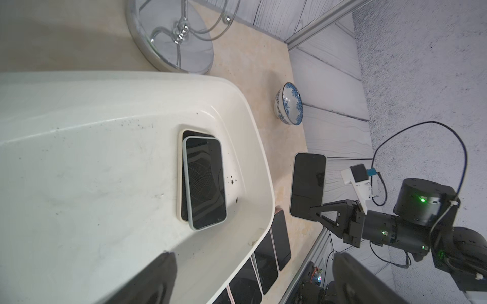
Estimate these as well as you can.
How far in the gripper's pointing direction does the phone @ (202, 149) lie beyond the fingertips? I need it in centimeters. 21.6 centimeters.
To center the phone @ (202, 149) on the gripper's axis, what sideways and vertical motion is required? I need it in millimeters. Left: 82 millimeters / down: 35 millimeters.
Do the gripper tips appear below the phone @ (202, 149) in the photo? Yes.
